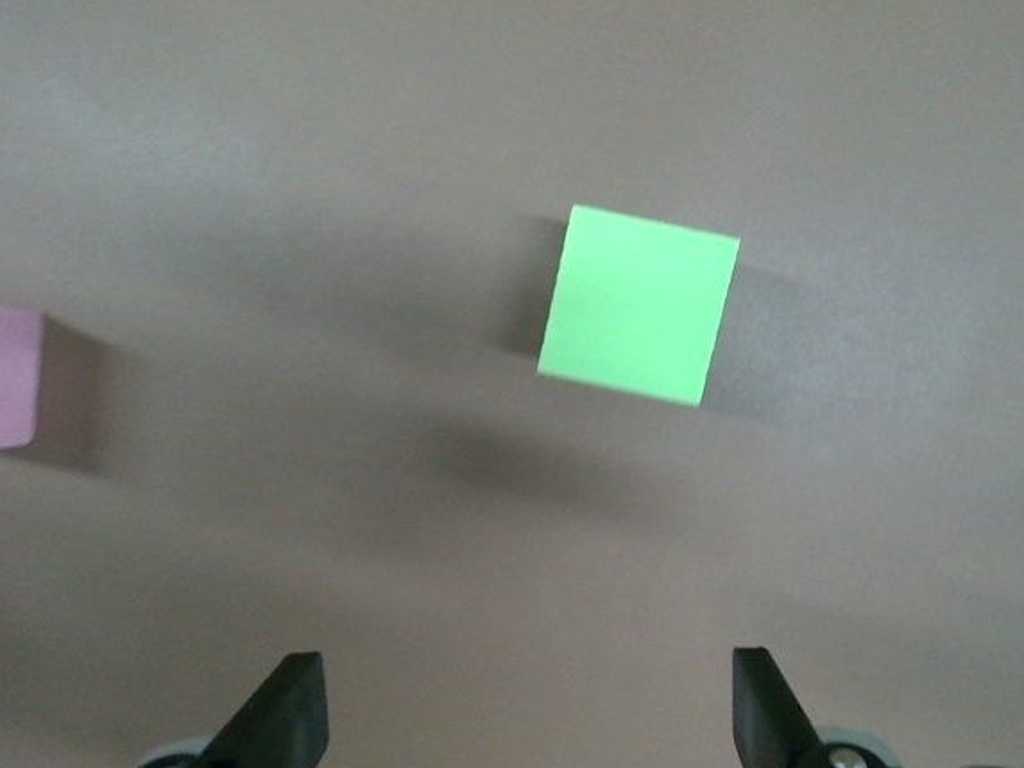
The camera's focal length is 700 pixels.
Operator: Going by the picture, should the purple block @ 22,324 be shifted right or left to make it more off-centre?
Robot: left
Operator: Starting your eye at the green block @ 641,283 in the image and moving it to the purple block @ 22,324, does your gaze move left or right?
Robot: left
